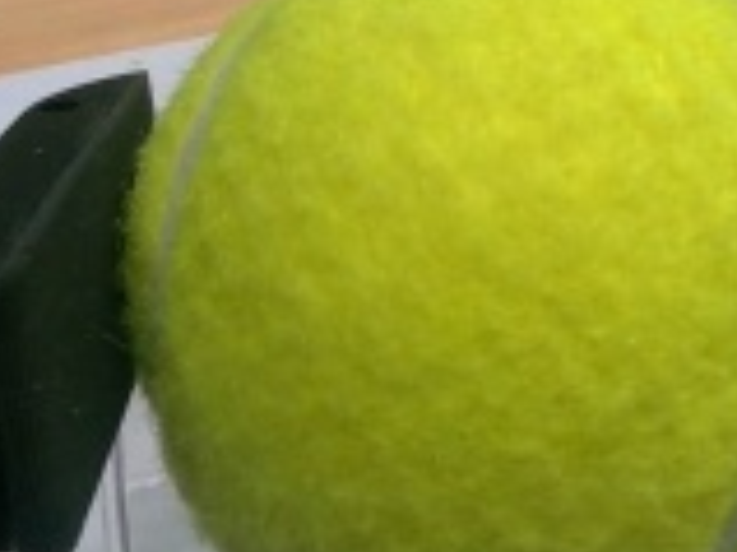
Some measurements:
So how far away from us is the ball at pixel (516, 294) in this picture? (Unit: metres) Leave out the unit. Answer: 0.057
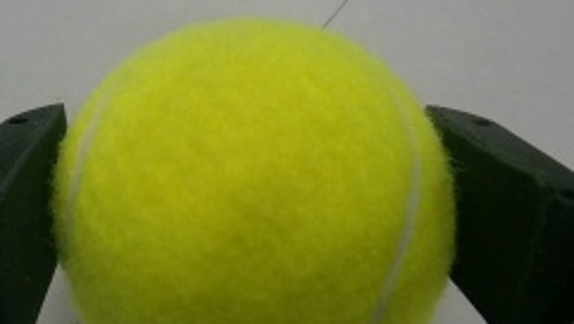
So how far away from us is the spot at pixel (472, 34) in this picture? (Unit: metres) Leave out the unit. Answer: 0.157
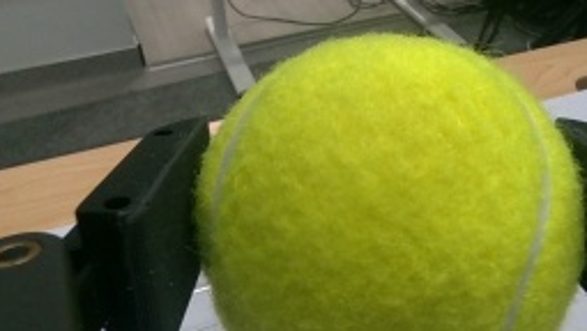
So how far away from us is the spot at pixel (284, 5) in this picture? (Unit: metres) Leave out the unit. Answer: 2.229
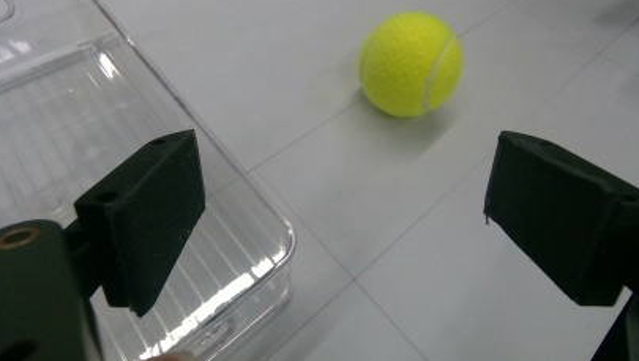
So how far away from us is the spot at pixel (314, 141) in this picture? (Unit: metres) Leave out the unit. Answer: 0.230
